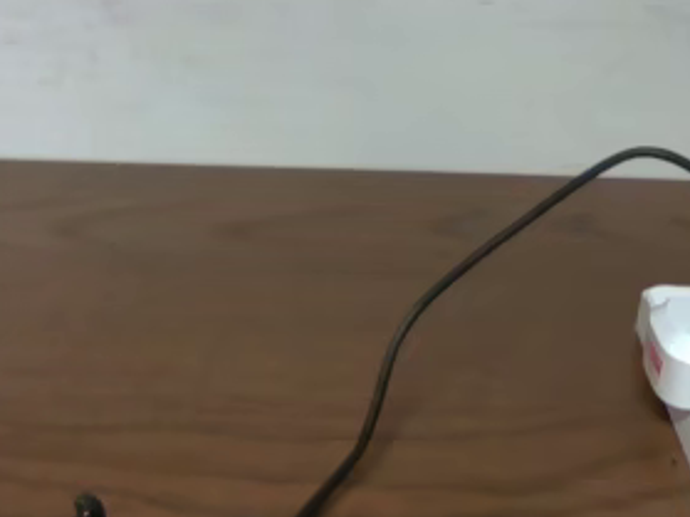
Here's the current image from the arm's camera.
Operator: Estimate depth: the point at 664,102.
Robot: Somewhere near 569 mm.
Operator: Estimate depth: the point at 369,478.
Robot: Somewhere near 335 mm.
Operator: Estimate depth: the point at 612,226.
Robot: Somewhere near 527 mm.
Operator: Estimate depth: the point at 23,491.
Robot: Somewhere near 345 mm.
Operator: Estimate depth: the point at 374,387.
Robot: Somewhere near 389 mm.
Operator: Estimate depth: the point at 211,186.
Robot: Somewhere near 602 mm.
